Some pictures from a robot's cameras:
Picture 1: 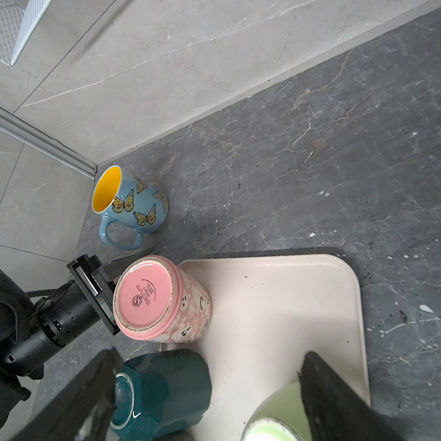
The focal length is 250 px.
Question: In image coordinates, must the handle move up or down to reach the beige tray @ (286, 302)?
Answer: Down.

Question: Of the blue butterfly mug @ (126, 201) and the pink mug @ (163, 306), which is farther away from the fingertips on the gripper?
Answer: The blue butterfly mug.

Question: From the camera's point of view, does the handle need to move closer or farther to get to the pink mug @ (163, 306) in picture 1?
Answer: Closer.

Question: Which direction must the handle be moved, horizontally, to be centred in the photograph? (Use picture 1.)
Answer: Right.

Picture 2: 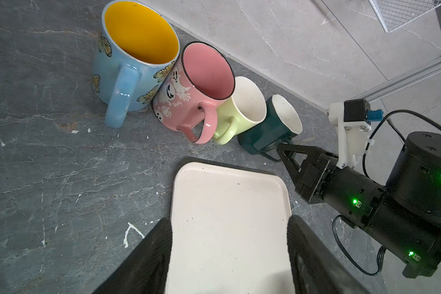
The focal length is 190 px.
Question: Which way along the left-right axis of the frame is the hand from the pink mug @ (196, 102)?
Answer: Right.

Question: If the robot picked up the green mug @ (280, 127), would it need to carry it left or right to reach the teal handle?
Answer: Left.

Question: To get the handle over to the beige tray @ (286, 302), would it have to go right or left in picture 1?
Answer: Right.

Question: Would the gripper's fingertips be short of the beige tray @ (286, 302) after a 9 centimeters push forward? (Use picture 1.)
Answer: Yep.

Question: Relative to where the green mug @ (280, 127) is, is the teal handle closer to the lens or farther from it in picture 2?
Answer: Closer.

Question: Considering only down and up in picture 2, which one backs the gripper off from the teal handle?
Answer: Down.

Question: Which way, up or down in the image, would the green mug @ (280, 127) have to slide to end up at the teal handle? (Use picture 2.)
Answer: Up.

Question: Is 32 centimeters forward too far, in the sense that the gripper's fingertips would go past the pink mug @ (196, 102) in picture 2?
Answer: Yep.

